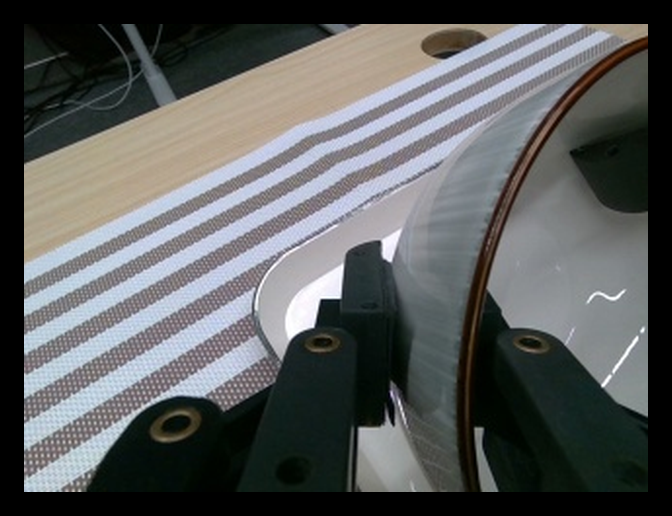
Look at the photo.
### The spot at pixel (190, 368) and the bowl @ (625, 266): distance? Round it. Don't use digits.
sixteen centimetres

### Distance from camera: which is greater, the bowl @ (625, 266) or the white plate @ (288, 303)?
the white plate

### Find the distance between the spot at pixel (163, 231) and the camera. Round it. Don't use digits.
twenty-three centimetres

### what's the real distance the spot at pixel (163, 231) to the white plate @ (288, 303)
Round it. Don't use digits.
nine centimetres

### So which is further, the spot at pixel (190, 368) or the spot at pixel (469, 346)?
the spot at pixel (190, 368)

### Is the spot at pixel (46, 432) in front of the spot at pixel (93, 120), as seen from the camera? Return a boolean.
true

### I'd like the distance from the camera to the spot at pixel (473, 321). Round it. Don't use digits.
six centimetres

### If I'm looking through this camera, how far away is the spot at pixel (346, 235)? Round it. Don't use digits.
nineteen centimetres

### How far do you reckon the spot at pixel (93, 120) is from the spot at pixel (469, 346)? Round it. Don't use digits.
one hundred eighty-three centimetres

